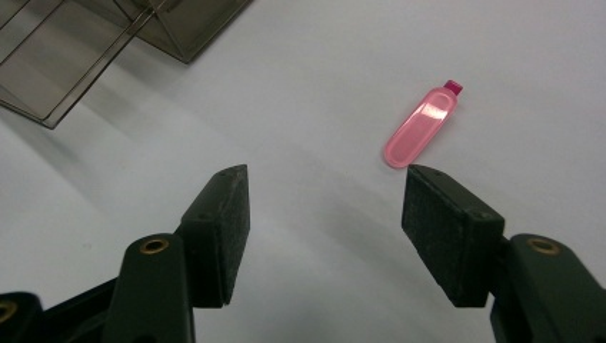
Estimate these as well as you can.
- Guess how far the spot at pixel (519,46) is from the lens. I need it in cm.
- I'd say 17.0 cm.
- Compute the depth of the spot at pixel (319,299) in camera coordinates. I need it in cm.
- I'd say 13.1 cm.
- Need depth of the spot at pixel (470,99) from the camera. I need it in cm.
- The depth is 16.0 cm.
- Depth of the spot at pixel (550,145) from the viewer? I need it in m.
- 0.147 m, roughly.
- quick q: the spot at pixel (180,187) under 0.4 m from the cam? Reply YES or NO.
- YES
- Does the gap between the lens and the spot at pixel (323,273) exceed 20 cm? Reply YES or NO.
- NO
